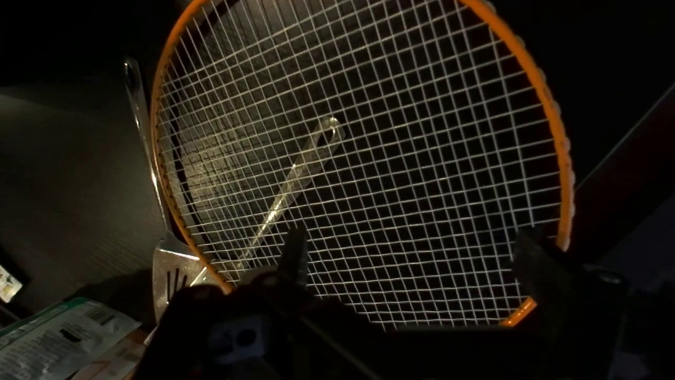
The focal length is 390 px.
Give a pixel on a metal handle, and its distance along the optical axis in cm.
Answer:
[300, 169], 27.8 cm

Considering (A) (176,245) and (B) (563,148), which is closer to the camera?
(B) (563,148)

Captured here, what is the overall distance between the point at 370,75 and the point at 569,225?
0.466 feet

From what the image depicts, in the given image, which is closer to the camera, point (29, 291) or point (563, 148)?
point (563, 148)

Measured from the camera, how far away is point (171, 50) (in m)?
0.268

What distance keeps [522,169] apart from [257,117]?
176 millimetres

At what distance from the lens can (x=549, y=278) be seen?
0.134 metres

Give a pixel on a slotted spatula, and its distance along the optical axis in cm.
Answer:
(174, 264), 36.9 cm

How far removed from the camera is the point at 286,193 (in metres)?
0.291

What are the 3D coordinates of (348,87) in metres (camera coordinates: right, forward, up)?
(0.005, 0.240, 0.065)

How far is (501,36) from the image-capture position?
0.188 metres

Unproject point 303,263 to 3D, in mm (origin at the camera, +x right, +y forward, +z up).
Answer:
(-13, 136, -25)

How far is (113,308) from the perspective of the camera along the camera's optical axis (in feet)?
1.505

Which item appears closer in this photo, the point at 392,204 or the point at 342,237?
the point at 392,204

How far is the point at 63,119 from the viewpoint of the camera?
0.360 m

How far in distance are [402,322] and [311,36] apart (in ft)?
0.708

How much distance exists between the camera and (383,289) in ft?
0.963

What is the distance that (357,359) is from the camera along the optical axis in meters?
0.078

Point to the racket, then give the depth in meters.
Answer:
[553,119], 0.195 meters

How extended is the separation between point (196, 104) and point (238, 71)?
0.049m
